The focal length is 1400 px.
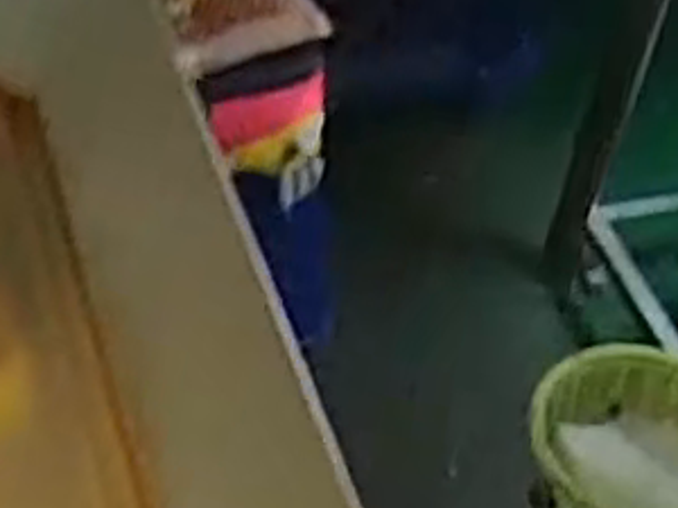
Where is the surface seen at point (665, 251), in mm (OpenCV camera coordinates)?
(423, -3, 1834)

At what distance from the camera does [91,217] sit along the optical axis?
71.7cm

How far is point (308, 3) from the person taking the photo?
159.7cm

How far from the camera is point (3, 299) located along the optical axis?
771 millimetres

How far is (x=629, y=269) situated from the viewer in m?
1.883

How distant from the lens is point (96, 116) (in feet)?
2.306

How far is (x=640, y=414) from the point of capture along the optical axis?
1.641m

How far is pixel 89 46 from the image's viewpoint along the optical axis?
2.300 ft

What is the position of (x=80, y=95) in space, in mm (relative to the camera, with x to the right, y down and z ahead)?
(-131, -80, 704)

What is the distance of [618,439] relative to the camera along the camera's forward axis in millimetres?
1649

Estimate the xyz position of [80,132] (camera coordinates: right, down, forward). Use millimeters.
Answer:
(-132, -62, 705)

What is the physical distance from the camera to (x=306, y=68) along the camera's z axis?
158.2 centimetres
